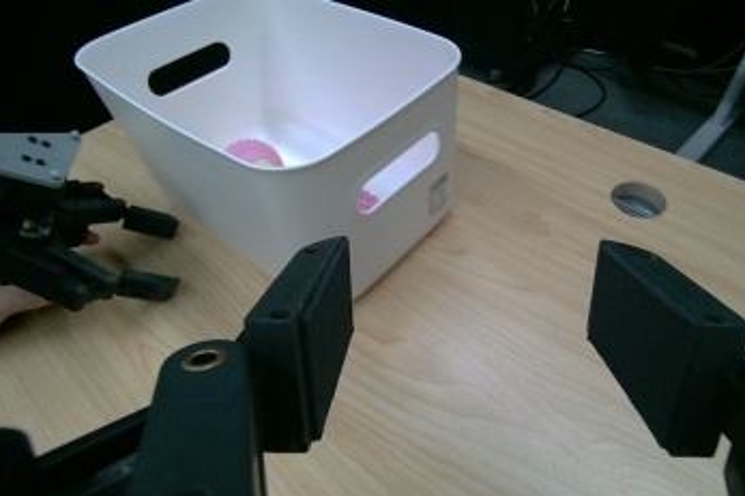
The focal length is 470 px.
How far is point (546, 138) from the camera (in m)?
0.500
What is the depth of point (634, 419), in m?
0.299
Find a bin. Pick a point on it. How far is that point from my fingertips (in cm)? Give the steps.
Where the fingertips would meet: pixel (469, 293), depth ≈ 11.2 cm
Bin: pixel (290, 138), depth ≈ 50.6 cm
Forward = object depth - fingertip depth = 50.6 - 11.2 = 39.4 cm
Right of the fingertips ≈ -16.2 cm
Down from the fingertips ≈ -14.0 cm
Total distance = sqrt(forward^2 + right^2 + down^2) = sqrt(39.4^2 + (-16.2)^2 + (-14.0)^2) = 44.8 cm
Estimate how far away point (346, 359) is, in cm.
33.5
